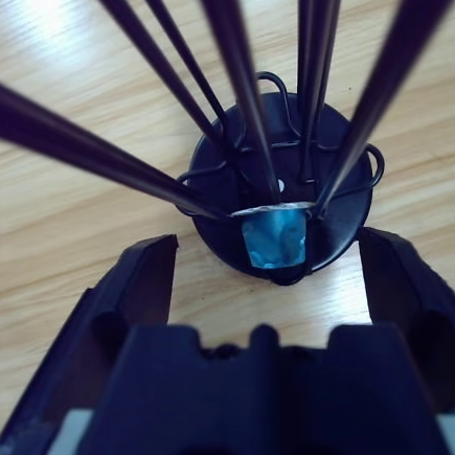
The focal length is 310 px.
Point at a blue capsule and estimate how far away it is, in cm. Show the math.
Position in the image: (274, 241)
Edge pixels: (243, 241), (305, 232)
Span in the image = √((305 − 243)² + (241 − 232)²) = 63 px
True span ≈ 2.6 cm
Depth = focal length × true span / span in the image = 310 × 2.6 / 63 = 12.8 cm
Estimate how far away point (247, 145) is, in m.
0.182
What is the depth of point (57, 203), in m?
0.206
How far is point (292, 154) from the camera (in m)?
0.180
